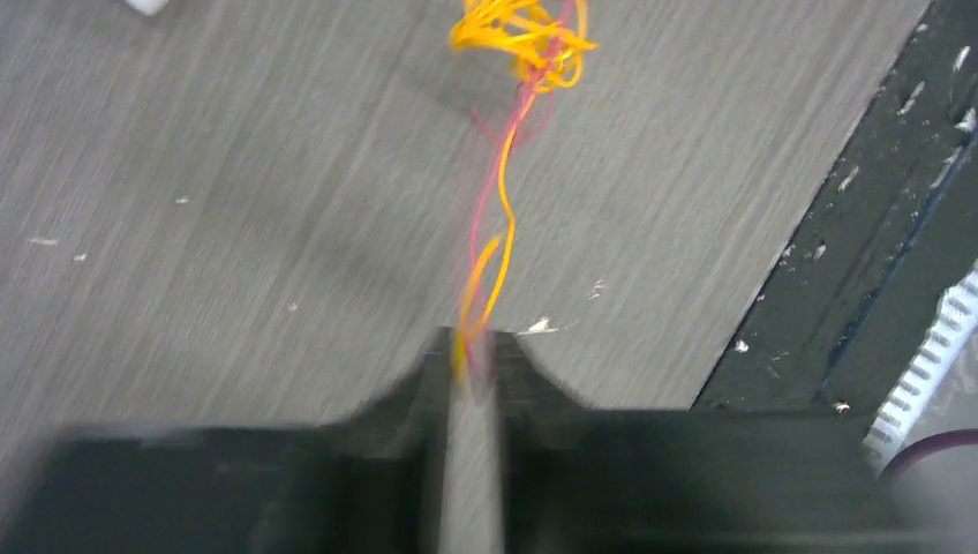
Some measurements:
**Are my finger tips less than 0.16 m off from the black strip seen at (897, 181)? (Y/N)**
N

